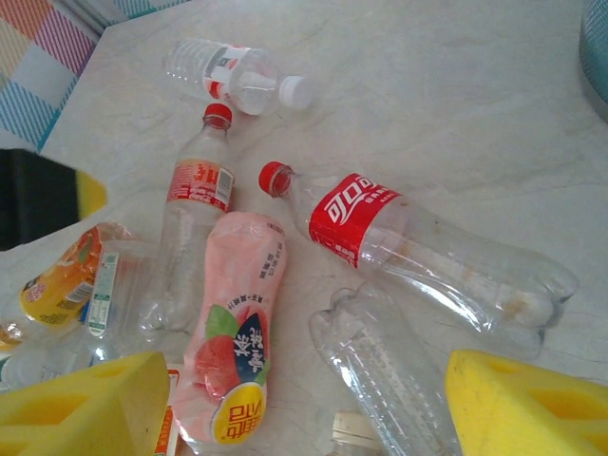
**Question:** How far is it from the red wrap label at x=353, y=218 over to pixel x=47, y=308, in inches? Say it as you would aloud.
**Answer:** Fourteen inches

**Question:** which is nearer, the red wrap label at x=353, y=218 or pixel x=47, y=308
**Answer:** The red wrap label at x=353, y=218

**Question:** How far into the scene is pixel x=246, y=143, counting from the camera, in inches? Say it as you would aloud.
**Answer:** Seventeen inches

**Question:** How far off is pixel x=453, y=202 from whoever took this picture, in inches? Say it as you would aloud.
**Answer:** Eleven inches

